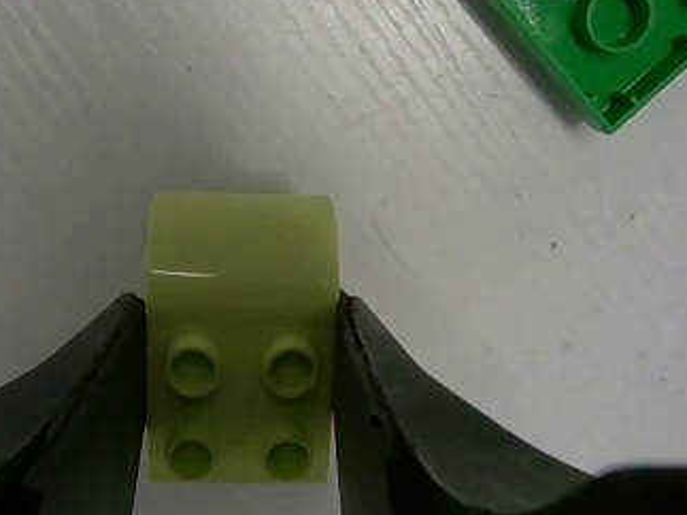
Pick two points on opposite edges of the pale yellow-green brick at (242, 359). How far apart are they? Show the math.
True span: about 4.9 cm
Edges: (242, 194), (242, 482)
Span in the image = 482 - 194 = 288 px
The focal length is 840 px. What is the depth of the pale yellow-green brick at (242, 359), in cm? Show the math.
Distance = focal length * true span / span in the image = 840 * 4.9 / 288 = 14.3 cm
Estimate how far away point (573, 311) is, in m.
0.183
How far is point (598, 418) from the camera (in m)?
0.190
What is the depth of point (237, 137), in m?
0.169
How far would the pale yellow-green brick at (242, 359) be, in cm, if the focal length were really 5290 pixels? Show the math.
Distance = focal length * true span / span in the image = 5290 * 4.9 / 288 = 90.0 cm
